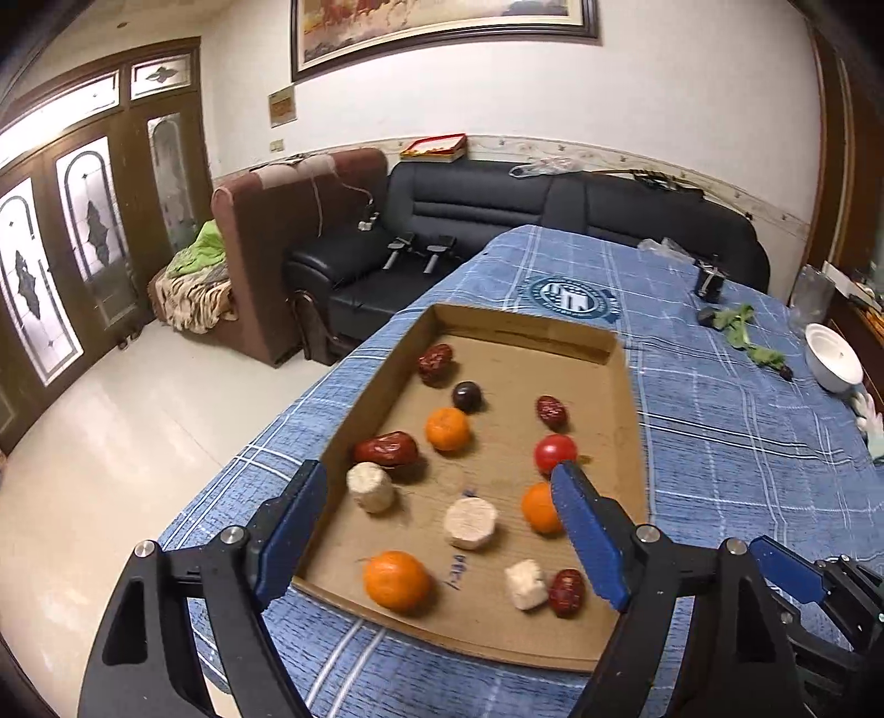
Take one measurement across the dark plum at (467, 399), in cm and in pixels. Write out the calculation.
Physical size ~ 2.8 cm
Endpoints: (463, 381), (471, 413)
Size in the image = sqrt((471 - 463)**2 + (413 - 381)**2) = 33 px
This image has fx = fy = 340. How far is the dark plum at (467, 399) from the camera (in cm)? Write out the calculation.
Depth = focal length * physical size / size in the image = 340 * 2.8 / 33 = 28.8 cm
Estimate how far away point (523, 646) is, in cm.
13.9
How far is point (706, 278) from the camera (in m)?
0.449
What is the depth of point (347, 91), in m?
1.472
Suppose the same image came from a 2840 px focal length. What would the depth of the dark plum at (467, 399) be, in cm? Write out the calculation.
Depth = focal length * physical size / size in the image = 2840 * 2.8 / 33 = 241.0 cm
